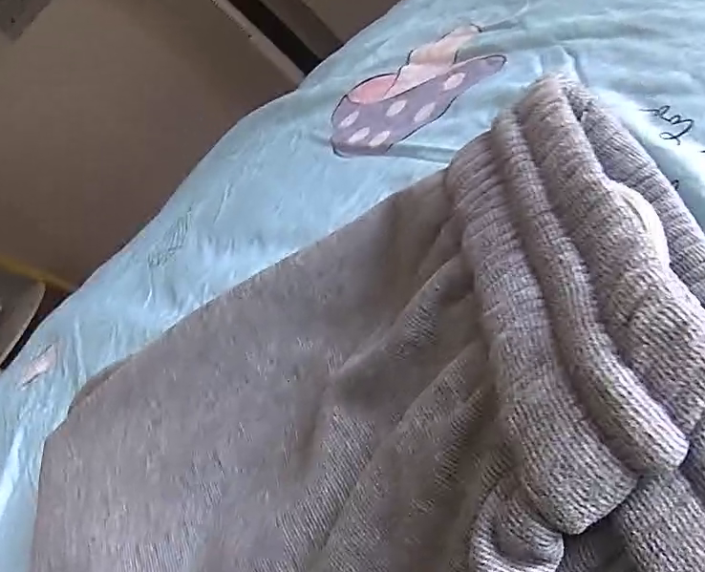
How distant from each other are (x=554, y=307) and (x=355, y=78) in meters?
0.408

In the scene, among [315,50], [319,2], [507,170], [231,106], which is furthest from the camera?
[231,106]

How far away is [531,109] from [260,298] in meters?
0.151

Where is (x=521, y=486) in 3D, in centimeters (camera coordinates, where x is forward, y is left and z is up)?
(14.5, -3.6, -4.2)

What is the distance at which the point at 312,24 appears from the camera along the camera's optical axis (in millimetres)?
1547

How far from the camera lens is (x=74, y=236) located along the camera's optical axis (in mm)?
2054

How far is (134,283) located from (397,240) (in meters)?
0.402

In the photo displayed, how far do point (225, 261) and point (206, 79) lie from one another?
59.22 inches

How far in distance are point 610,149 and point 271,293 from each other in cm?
16.3

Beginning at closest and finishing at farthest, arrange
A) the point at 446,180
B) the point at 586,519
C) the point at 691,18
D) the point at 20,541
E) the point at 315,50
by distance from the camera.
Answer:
the point at 586,519 < the point at 446,180 < the point at 691,18 < the point at 20,541 < the point at 315,50

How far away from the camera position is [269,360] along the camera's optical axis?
286 mm

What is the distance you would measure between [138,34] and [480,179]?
1802 millimetres

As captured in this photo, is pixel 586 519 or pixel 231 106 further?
pixel 231 106

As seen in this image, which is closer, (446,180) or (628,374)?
(628,374)

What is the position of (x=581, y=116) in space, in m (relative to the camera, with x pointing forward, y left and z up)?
(0.207, -0.069, 0.054)

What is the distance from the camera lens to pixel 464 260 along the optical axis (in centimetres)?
20.7

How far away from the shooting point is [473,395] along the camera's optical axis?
0.589 ft

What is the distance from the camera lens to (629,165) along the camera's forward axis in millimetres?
189

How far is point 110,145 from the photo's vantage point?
1.932 meters

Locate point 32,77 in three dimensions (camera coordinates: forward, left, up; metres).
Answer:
(1.805, 0.871, 0.619)

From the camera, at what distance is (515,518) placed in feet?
0.464

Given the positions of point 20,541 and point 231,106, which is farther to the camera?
point 231,106

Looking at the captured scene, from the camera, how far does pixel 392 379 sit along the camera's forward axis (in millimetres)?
220
